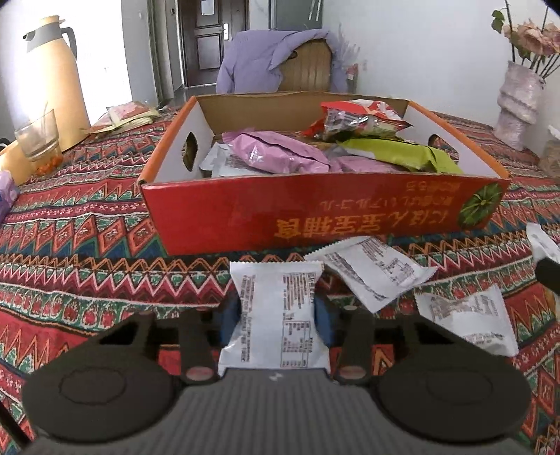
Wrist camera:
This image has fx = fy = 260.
> am i right that the spot at pixel <377, 58> is further from camera than the spot at pixel <228, 24>
(Y/N)
N
> Work out how far the spot at pixel <354, 277> is from the camera's viewpoint. (in cm) Leave out the unit.
17.1
> From this vantage point, how far off is the spot at pixel <468, 278>? (in cm) Leave out the unit.
18.1
> The spot at pixel <238, 219> or the spot at pixel <315, 151>: which one is farther away from the camera?
spot at pixel <315, 151>
> Range to the spot at pixel <376, 246>? (in cm) Leave out the unit.
19.1
